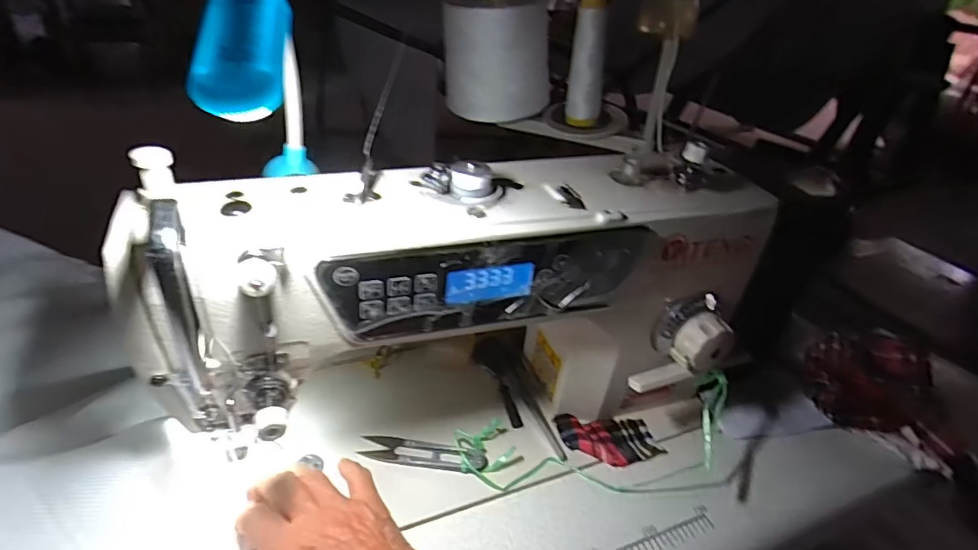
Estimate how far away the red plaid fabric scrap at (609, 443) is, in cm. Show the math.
Opposite edges: (562, 442), (666, 450)
Physical size: about 9.0 cm
Size in pixels = sqrt((666 - 562)^2 + (450 - 442)^2) = 104 px
Focal length: about 520 px
Distance = focal length * physical size / size in pixels = 520 * 9.0 / 104 = 45.0 cm
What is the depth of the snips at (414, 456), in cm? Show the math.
Opposite edges: (357, 451), (482, 469)
Physical size: about 10.2 cm
Size in pixels = sqrt((482 - 357)^2 + (469 - 451)^2) = 126 px
Distance = focal length * physical size / size in pixels = 520 * 10.2 / 126 = 42.1 cm
